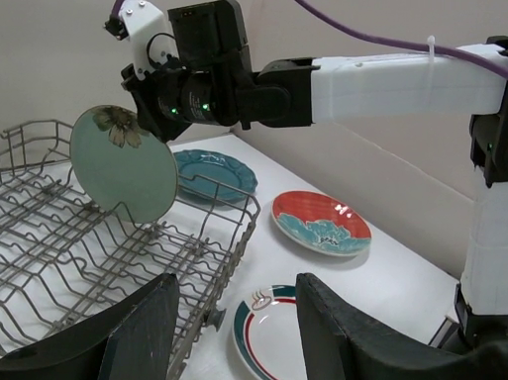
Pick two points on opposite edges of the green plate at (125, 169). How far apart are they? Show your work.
Actual size ≈ 19.5 cm
Edge pixels: (77, 120), (167, 210)
Apparent size = √((167 − 77)² + (210 − 120)²) = 127 px
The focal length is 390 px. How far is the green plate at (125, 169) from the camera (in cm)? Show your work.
Depth = focal length × actual size / apparent size = 390 × 19.5 / 127 = 59.9 cm
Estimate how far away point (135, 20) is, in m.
0.412
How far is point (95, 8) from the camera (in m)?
0.673
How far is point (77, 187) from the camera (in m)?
0.706
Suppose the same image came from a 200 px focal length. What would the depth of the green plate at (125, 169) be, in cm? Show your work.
Depth = focal length × actual size / apparent size = 200 × 19.5 / 127 = 30.7 cm
